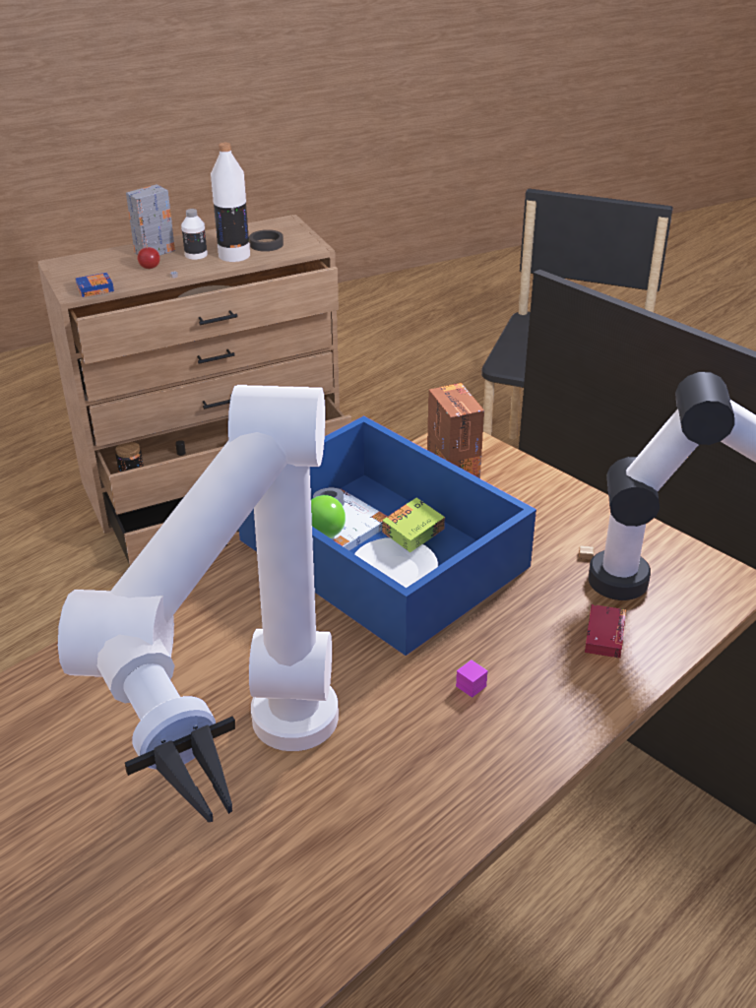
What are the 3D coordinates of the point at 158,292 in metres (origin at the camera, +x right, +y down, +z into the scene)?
(-0.633, -0.611, 3.208)

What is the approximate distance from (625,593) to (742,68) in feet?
13.229

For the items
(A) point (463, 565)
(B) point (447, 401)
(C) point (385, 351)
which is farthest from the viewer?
(C) point (385, 351)

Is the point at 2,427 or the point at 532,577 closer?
the point at 532,577

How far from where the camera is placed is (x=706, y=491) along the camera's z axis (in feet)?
7.075

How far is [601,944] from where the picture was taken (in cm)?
222.6

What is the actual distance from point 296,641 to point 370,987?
1.037 meters

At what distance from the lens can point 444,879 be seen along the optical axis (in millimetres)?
1373

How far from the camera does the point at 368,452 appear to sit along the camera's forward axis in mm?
2028

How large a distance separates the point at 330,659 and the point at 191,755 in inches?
16.94

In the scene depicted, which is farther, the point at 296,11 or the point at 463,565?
the point at 296,11

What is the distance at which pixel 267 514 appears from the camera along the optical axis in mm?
1347

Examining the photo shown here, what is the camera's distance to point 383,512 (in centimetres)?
197.5

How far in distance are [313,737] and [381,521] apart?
502 mm

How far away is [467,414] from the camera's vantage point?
192.9cm

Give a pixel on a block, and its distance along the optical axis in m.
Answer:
(472, 678), 1.604 m

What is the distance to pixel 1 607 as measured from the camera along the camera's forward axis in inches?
119.90

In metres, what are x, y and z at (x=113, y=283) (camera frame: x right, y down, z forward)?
(-0.706, -0.590, 2.962)
